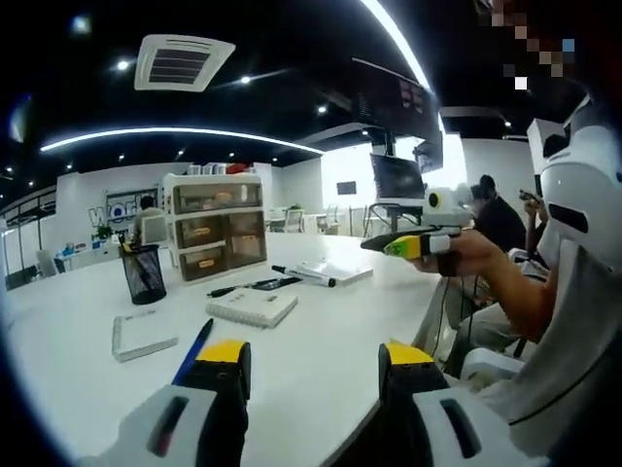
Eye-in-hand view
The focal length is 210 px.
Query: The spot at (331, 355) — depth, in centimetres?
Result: 17.4
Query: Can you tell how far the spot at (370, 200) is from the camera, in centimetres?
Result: 486.3
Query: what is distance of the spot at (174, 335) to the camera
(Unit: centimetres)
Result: 18.6
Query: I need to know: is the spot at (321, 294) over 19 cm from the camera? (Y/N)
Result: Y
